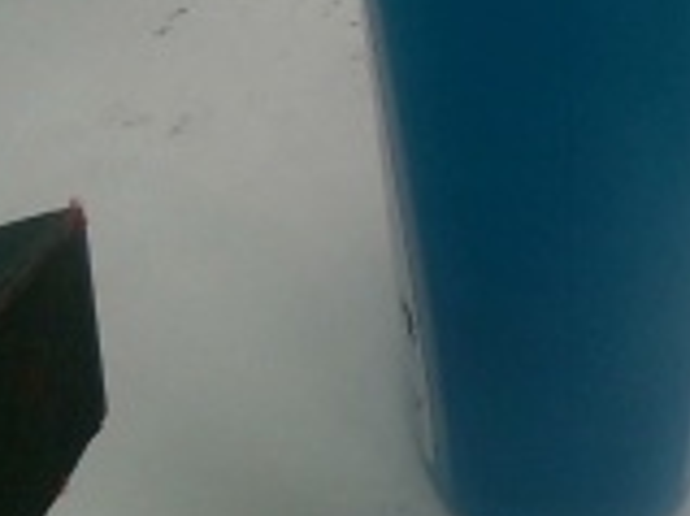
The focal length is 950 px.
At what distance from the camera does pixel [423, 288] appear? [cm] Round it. Roughly 16 centimeters.
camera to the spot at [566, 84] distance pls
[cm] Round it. Roughly 12 centimeters.
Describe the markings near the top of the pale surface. Small dark scuffs or specks
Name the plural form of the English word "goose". Geese
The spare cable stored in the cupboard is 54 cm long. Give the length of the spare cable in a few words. 54 cm
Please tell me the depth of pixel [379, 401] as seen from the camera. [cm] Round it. Roughly 23 centimeters.
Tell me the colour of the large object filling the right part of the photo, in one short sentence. The large object is blue.
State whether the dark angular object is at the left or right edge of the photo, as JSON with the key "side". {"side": "left"}
